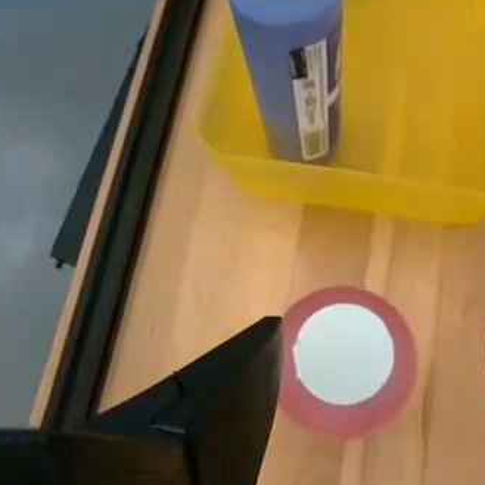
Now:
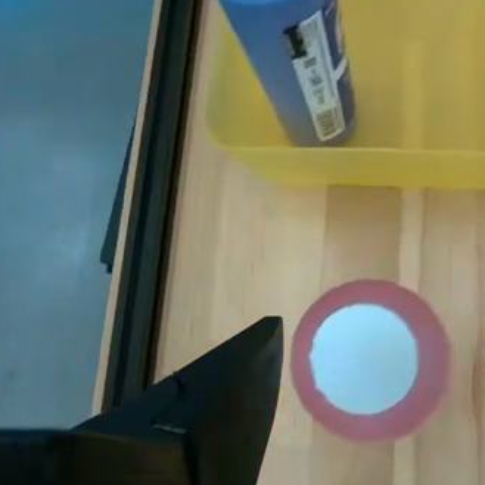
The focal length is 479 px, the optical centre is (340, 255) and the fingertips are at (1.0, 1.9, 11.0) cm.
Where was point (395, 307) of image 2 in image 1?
[376, 310]
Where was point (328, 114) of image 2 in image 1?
[315, 134]
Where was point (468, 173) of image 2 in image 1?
[437, 206]
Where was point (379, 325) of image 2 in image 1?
[360, 324]
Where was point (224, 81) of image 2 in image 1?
[220, 90]
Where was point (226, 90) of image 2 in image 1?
[220, 99]
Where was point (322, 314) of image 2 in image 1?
[306, 312]
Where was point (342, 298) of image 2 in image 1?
[325, 300]
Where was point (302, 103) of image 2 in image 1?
[294, 121]
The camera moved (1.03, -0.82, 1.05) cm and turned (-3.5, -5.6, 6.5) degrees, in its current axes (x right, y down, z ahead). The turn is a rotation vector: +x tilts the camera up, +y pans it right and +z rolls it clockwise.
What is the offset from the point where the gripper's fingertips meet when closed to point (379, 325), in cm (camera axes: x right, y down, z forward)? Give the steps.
Match in image 1: (360, 324)
Lens distortion: small
Corrected for the turn = (360, 324) rotated by (3.5, 5.6, -6.5) degrees = (413, 290)
Parallax in y = 290 - 325 = -35 px
Pixels from centre = 290 - 255 = 35 px
Depth = (focal length · move down - pixels from centre · move ahead) / parallax = (479 · (-0.82) - 35 · 1.05) / (-35) = (-392.78 - 36.75) / (-35) = -429.53 / (-35) = 12.3 cm
Right of the camera = (x - centre x) · depth / focal length = (379 - 340) · 12.3 / 479 = 1.0 cm
Down from the camera = (y - centre y) · depth / focal length = (325 - 255) · 12.3 / 479 = 1.8 cm
Offset = (right, down, depth) - fingertips = (1.0, 1.8, 12.3) - (1.0, 1.9, 11.0) = (0.0, -0.1, 1.3) cm
Is that point where the fingertips would close? maybe
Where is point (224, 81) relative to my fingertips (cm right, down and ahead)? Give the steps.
Match in image 1: (220, 90)
Lens distortion: small
Corrected for the turn = (220, 90) rotated by (3.5, 5.6, -6.5) degrees = (247, 73)
Parallax in x = 247 - 224 = 23 px
Pixels from centre = 247 - 340 = -93 px
Depth = (focal length · move right - pixels from centre · move ahead) / parallax = (479 · 1.03 - (-93) · 1.05) / 23 = (493.37 - (-97.65)) / 23 = 591.02 / 23 = 25.7 cm
Right of the camera = (x - centre x) · depth / focal length = (224 - 340) · 25.7 / 479 = -6.2 cm
Down from the camera = (y - centre y) · depth / focal length = (81 - 255) · 25.7 / 479 = -9.3 cm
Offset = (right, down, depth) - fingertips = (-6.2, -9.3, 25.7) - (1.0, 1.9, 11.0) = (-7.2, -11.2, 14.7) cm
Is that point where the fingertips would close? no
